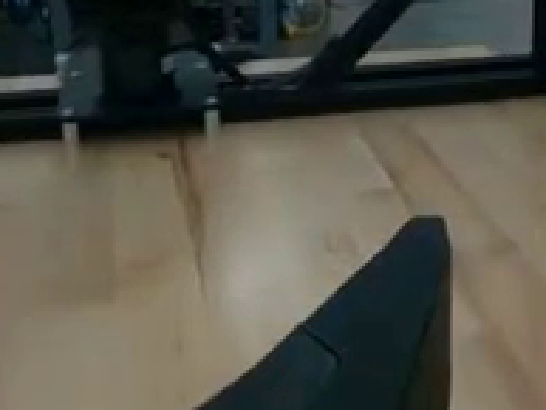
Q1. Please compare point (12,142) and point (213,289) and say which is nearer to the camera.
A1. point (213,289)

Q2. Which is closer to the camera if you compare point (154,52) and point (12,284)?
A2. point (12,284)

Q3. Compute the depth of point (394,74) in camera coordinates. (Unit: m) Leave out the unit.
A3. 0.819

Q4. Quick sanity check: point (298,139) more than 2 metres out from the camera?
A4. No.

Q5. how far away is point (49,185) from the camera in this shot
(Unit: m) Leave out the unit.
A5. 0.670

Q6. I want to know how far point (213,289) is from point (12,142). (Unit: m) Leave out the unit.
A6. 0.302

